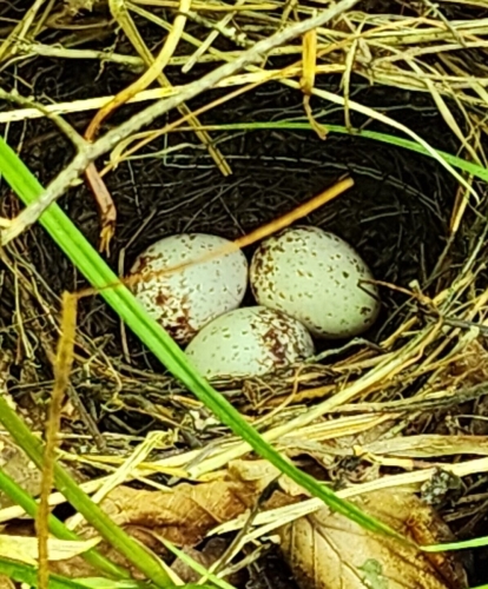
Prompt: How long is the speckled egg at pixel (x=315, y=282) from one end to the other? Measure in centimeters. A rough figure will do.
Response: 2 cm

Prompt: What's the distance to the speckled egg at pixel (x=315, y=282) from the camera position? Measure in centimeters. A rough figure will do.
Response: 24 cm

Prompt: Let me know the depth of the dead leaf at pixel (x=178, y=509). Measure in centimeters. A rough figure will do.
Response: 20 cm

